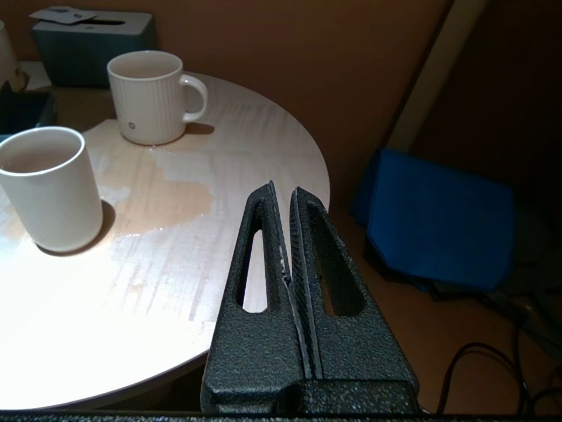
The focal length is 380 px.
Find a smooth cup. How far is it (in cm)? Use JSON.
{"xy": [49, 188], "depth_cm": 30.4}
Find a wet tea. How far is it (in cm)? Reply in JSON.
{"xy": [169, 204], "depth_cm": 42.1}
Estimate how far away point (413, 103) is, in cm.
74.9
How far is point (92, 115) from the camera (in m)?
0.562
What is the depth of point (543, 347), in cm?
64.5
